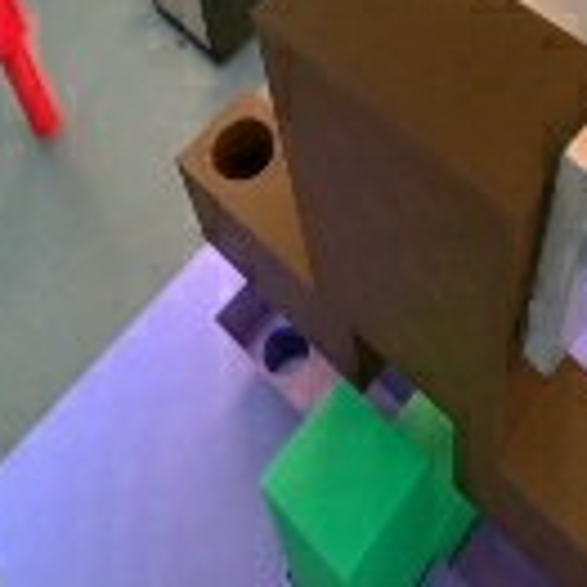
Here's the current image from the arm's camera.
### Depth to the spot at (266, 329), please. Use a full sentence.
The spot at (266, 329) sits 0.291 meters from the camera.

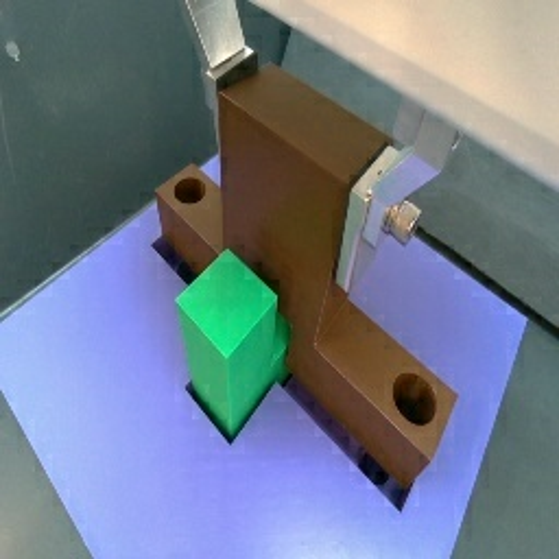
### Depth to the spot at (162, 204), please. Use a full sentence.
The spot at (162, 204) sits 0.207 meters from the camera.

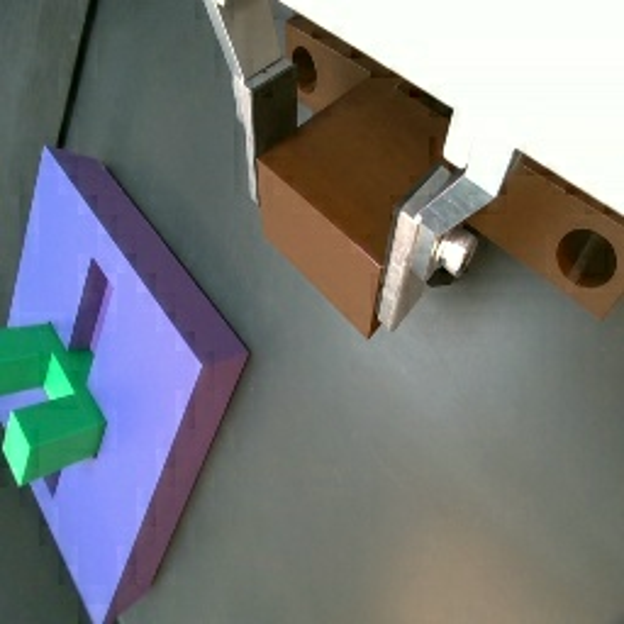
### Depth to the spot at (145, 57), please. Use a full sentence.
The spot at (145, 57) sits 0.344 meters from the camera.

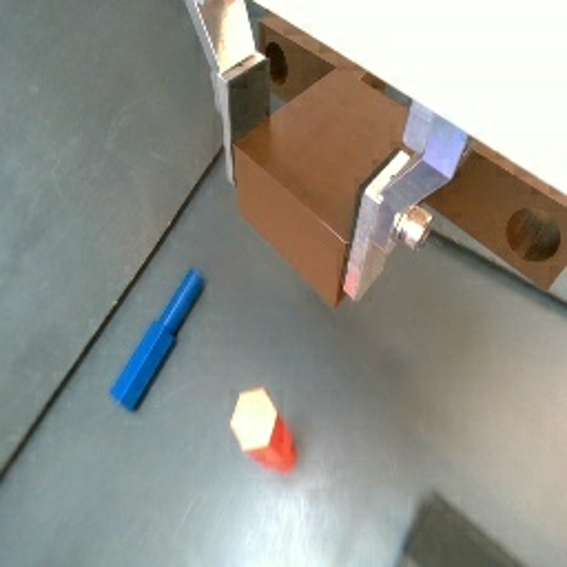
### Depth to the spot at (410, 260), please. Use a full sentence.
The spot at (410, 260) sits 0.293 meters from the camera.

